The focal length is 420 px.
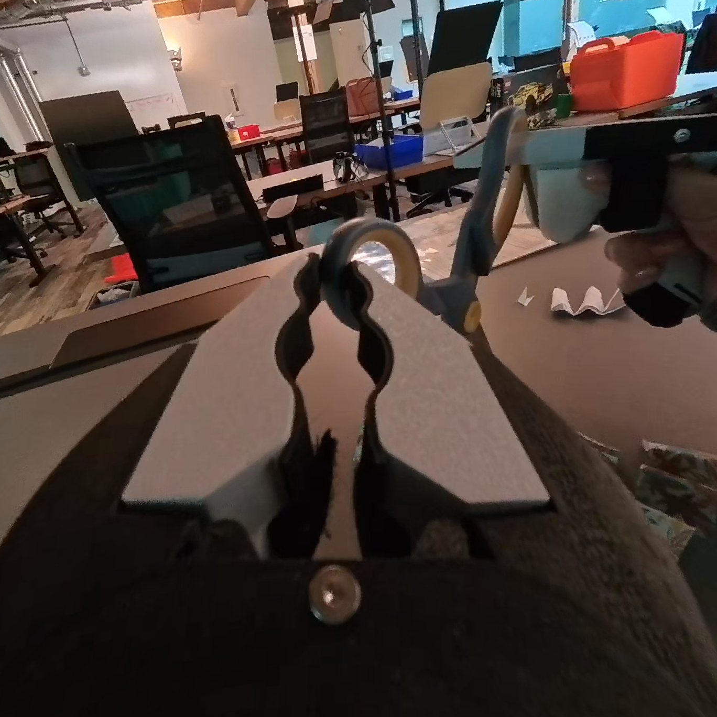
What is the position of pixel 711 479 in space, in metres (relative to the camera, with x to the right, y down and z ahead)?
(0.175, 0.057, 0.229)

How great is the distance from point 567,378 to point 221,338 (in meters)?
0.27

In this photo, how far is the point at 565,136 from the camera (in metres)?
0.20

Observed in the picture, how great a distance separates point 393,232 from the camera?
14.8 centimetres

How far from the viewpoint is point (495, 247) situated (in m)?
0.21

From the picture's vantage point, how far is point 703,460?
23.7 cm

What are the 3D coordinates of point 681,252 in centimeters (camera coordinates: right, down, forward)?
(16.5, -5.7, 22.0)

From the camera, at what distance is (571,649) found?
52mm

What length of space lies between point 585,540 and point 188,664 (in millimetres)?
53

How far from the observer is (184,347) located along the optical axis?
9.3 centimetres

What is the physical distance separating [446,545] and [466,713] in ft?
0.06

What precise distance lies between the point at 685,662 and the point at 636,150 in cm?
20.5

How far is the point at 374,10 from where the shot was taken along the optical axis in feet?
4.77

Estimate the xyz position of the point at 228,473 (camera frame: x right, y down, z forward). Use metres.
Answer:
(-0.021, 0.018, 0.070)

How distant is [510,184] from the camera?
0.22 meters

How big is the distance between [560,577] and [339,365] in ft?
1.00

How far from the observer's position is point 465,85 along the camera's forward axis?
68.29 inches
